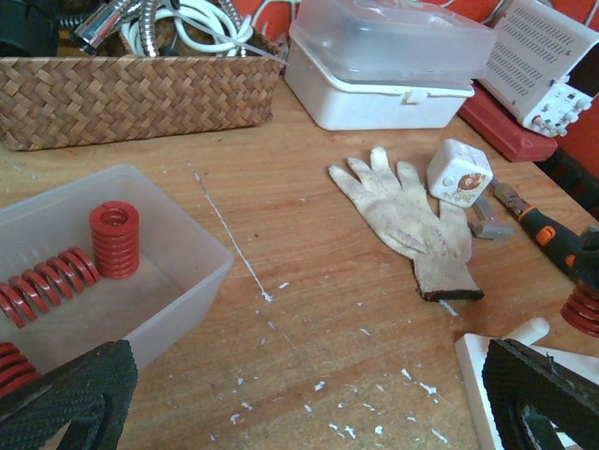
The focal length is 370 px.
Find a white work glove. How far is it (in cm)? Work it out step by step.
Position in the image: (396, 210)
Edge pixels: (371, 159), (478, 299)
Span in pixels = sqrt((478 - 371)^2 + (299 - 159)^2) = 176 px
Real span: about 20.4 cm
Depth = focal length * real span / span in pixels = 370 * 20.4 / 176 = 42.9 cm
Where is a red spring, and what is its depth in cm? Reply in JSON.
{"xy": [115, 219], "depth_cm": 24.3}
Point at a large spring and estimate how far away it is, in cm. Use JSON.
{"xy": [17, 370], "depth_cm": 18.6}
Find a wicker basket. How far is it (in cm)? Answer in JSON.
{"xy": [59, 102], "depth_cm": 29.8}
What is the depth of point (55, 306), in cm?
22.9
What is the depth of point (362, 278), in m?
0.337
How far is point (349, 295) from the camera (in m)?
0.320
